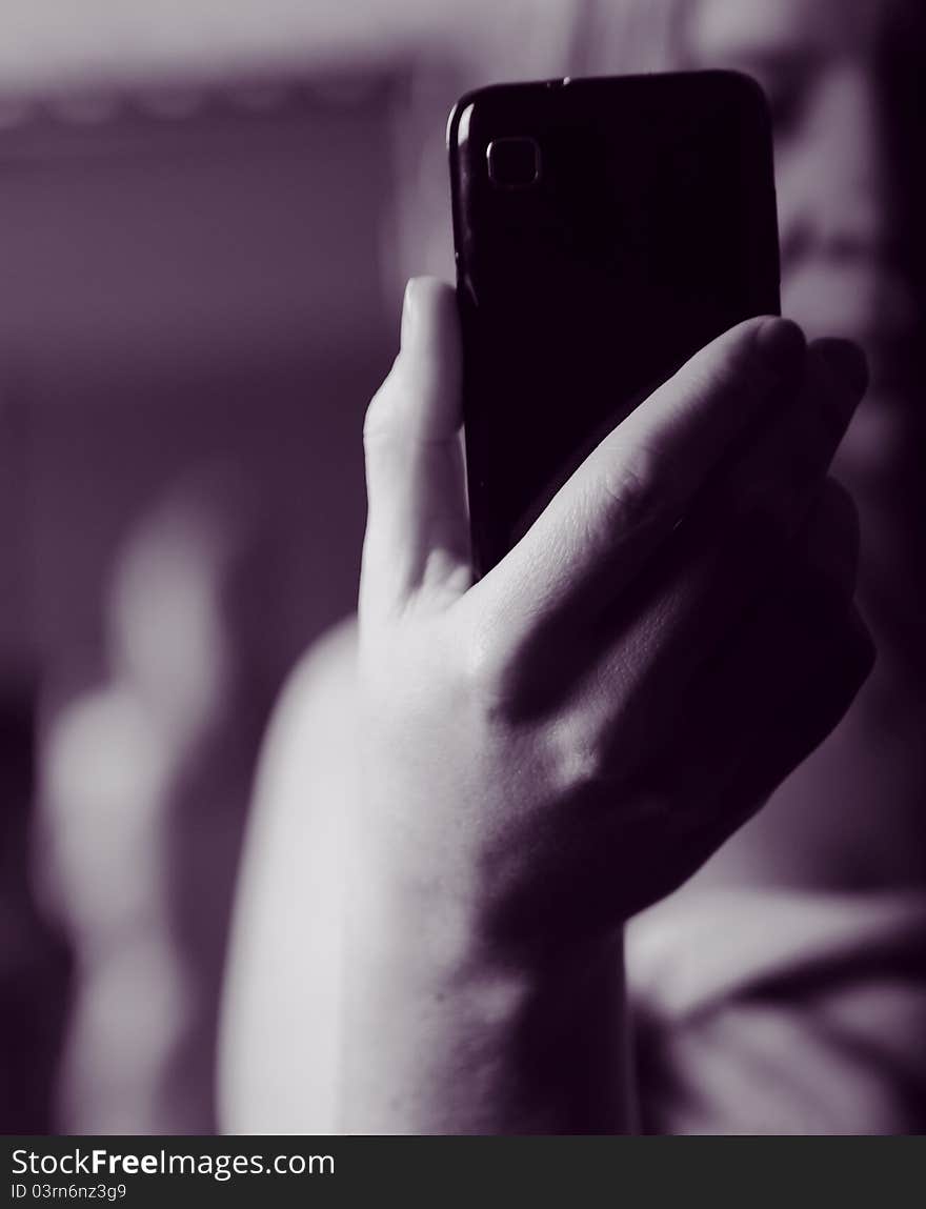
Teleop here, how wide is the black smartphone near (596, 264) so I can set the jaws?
69 millimetres
